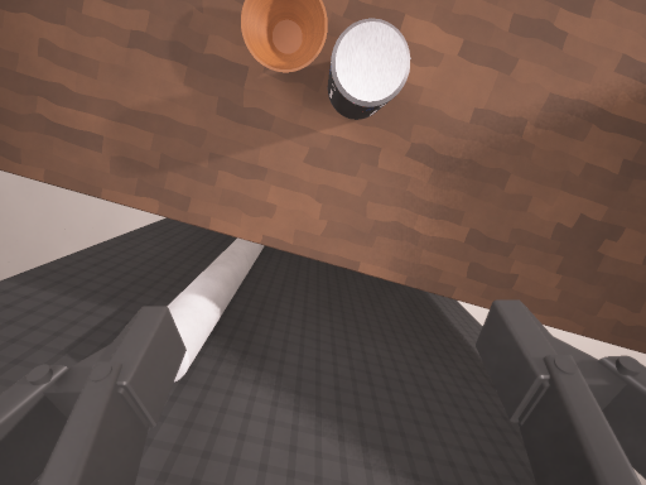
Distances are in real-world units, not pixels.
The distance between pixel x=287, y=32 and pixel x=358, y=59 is 5.6 in.
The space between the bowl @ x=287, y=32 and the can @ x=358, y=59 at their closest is 0.7 in.
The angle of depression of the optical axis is 76 deg.
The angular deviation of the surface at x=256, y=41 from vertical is 37 deg.
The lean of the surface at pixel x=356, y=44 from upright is 90 deg.
